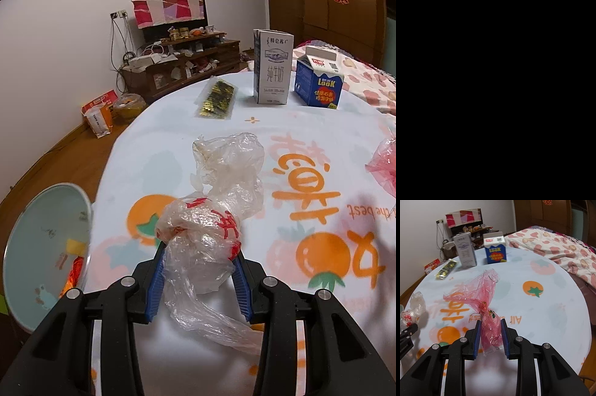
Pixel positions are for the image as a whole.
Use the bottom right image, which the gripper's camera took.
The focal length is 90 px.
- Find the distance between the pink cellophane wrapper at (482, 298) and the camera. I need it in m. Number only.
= 0.123
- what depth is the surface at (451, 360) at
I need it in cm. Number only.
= 4.7
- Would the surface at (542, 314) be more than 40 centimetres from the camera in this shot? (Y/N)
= N
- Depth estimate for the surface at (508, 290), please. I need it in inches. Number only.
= 8.9
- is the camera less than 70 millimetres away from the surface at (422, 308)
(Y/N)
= N
